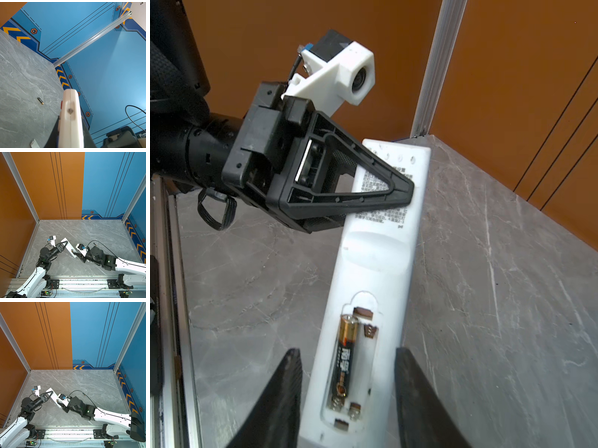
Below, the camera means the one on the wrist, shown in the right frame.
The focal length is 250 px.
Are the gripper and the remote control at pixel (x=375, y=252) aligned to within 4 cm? Yep
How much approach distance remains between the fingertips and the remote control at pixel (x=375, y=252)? 7.0 cm
